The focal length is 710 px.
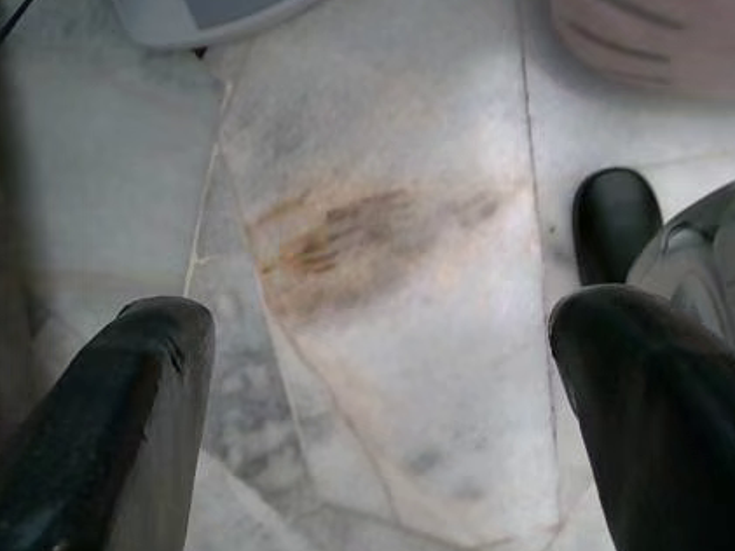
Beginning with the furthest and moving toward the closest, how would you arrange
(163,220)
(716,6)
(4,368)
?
(163,220) → (4,368) → (716,6)

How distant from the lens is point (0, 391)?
1.816 feet

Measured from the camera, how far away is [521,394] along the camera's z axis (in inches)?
25.06

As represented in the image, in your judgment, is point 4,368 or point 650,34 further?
point 4,368

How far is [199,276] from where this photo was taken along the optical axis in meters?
0.672

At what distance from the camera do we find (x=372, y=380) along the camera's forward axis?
25.90 inches

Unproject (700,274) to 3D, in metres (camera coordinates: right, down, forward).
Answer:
(0.163, -0.001, 0.355)

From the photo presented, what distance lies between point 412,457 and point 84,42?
0.488 m

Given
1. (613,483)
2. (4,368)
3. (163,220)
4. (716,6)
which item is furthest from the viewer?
(163,220)

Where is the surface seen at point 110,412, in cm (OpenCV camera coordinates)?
(-2.4, 1.3, 6.5)

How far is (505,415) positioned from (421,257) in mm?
161

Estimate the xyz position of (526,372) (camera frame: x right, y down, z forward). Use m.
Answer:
(0.139, 0.085, 0.633)

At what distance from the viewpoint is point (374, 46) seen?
0.613 meters

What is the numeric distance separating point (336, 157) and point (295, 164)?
3.8cm

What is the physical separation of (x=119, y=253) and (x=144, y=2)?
23.3cm

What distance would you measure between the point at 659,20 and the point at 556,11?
0.099 meters

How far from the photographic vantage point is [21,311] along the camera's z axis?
0.589 meters

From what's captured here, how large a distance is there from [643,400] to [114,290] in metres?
0.671

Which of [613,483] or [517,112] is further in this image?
[517,112]

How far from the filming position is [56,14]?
0.638 m

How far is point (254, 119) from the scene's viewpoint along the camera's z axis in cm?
64.0

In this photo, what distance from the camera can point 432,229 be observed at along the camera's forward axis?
0.632 metres
